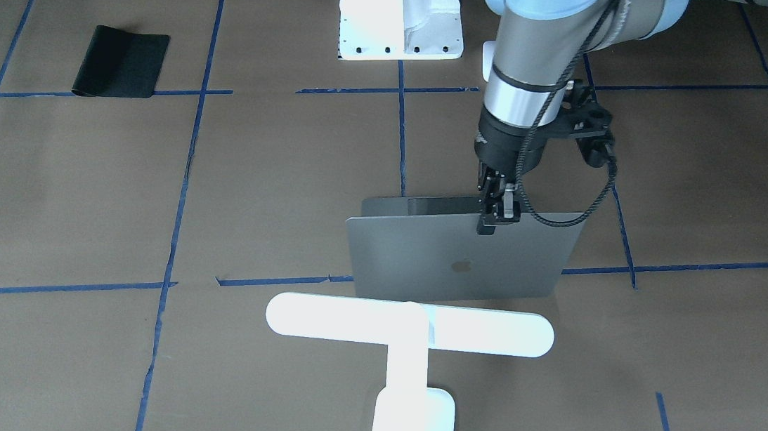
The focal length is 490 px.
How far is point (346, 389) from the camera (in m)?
0.755
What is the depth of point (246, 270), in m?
0.827
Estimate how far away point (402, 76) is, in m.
1.014
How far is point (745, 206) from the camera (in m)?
0.924
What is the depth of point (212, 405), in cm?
74.0
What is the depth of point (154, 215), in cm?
85.8
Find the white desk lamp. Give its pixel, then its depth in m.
(413, 427), 0.416 m
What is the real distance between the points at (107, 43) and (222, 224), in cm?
50.6
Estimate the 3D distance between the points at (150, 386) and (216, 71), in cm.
61.6
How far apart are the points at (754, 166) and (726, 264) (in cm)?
23.3
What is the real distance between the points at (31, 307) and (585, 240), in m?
0.936
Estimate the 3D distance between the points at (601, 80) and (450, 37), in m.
0.335
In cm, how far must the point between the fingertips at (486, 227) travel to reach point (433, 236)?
6.9
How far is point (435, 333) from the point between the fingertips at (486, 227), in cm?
19.9
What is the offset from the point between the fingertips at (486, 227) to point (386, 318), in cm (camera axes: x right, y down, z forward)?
-11.3, 8.4, -15.7
